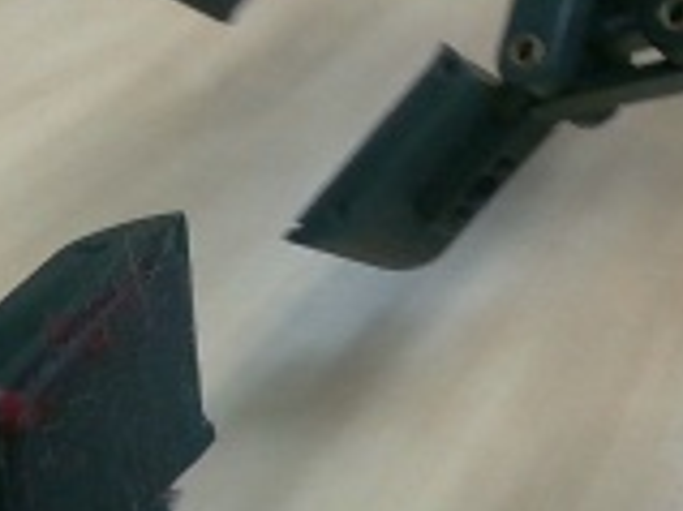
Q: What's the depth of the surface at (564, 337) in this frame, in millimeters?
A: Looks like 247 mm.
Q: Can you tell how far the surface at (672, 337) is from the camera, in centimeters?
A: I'd estimate 24.5 cm.
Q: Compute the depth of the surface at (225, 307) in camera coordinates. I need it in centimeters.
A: That's 25.9 cm.
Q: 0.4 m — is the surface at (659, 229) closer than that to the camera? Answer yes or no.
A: Yes.
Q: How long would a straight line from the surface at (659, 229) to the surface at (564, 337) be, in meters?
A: About 0.048 m.
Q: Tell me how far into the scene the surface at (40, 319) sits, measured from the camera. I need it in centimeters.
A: Roughly 7.8 cm from the viewpoint.
